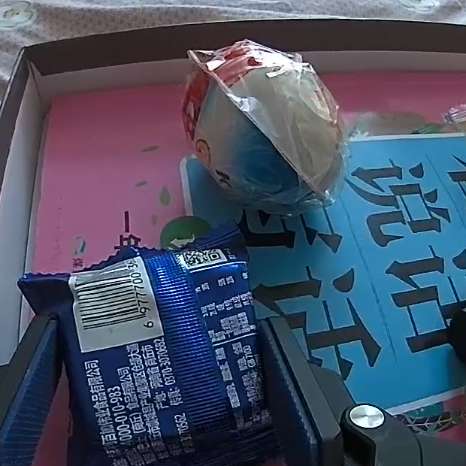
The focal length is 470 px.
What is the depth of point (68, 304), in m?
0.120
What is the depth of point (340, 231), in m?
0.163
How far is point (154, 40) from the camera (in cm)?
21.0
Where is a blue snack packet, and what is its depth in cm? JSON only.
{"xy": [155, 331], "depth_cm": 11.7}
